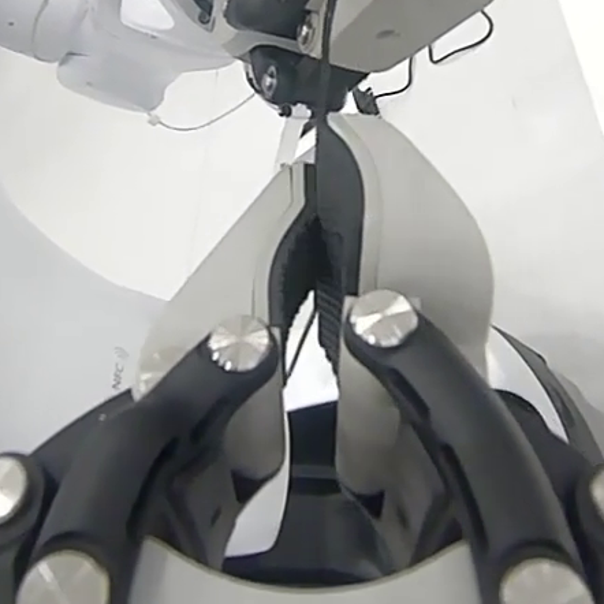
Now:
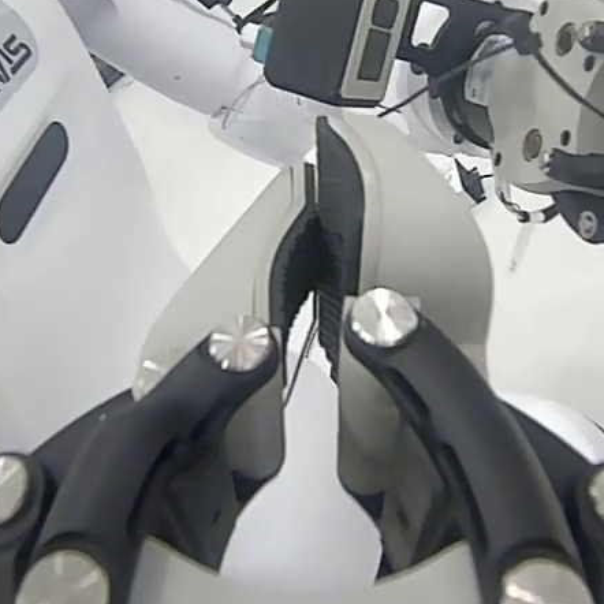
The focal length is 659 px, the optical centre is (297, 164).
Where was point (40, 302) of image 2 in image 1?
out of view
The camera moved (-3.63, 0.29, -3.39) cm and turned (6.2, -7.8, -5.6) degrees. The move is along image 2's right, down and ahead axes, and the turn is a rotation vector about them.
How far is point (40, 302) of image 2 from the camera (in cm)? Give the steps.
In image 1: out of view, so can't triangulate
Estimated depth ≈ 30.1 cm
